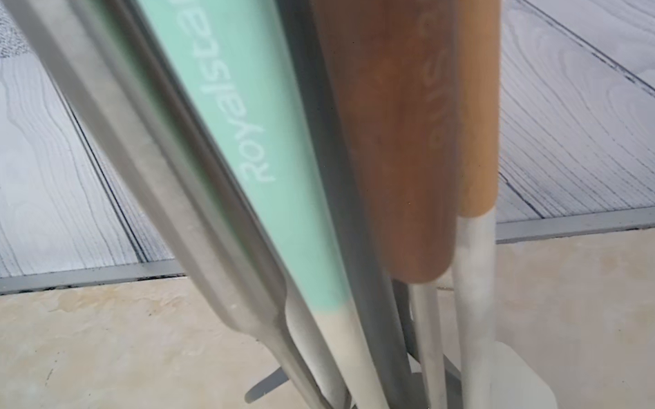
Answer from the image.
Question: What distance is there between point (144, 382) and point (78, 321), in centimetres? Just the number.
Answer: 12.3

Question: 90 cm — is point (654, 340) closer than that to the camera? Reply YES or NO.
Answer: YES.

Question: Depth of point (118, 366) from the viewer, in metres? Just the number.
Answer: 0.469

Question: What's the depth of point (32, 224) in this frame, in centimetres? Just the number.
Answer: 54.1

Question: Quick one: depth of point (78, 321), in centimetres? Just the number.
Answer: 51.9

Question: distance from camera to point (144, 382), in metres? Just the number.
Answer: 0.452

